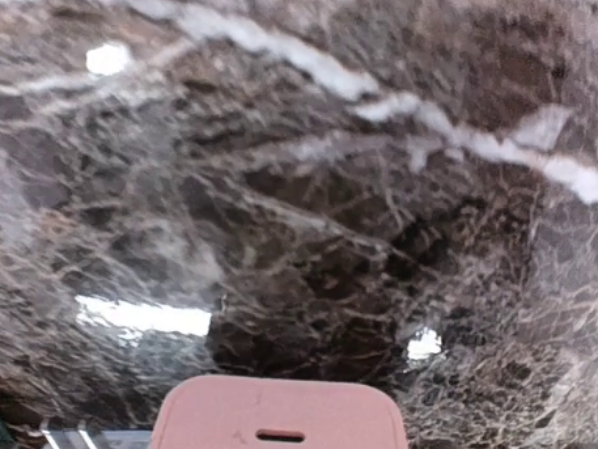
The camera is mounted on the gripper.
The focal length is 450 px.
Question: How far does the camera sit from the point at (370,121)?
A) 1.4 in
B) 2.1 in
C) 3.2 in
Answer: C

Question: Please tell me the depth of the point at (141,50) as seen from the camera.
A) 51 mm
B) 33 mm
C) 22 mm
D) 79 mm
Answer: D

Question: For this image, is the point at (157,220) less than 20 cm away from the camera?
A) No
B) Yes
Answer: B

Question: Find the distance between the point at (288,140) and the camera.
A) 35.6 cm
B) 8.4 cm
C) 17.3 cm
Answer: B

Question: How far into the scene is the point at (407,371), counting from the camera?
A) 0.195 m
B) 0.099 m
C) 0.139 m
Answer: B

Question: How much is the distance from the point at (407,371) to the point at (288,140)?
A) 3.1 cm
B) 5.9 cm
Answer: B

